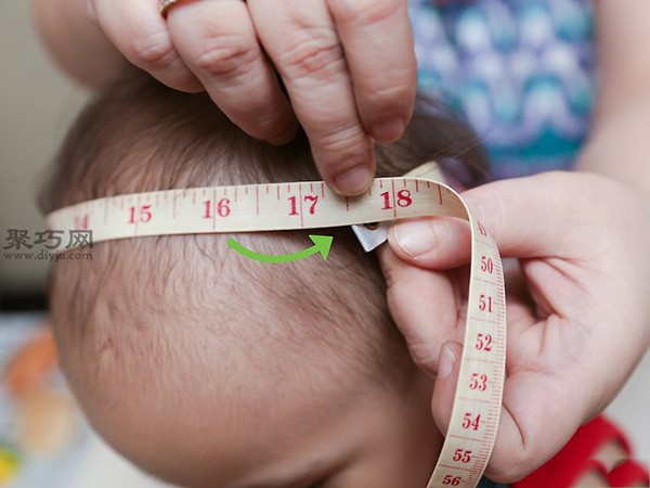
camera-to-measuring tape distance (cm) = 32.4
